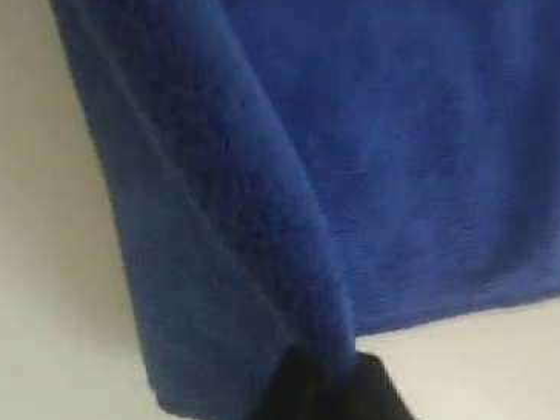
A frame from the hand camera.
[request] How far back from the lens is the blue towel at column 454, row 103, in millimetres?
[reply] It's about 216 millimetres away.
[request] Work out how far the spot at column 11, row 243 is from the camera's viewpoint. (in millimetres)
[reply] The depth is 182 millimetres.
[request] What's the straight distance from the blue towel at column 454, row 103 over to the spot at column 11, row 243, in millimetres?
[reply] About 124 millimetres, straight-line.
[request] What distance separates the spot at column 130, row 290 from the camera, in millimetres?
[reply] Maybe 180 millimetres.
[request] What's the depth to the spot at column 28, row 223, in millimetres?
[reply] Around 183 millimetres.
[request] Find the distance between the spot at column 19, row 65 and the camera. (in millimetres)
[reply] Depth: 179 millimetres.
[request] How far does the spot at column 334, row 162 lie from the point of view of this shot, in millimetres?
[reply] Close to 204 millimetres.
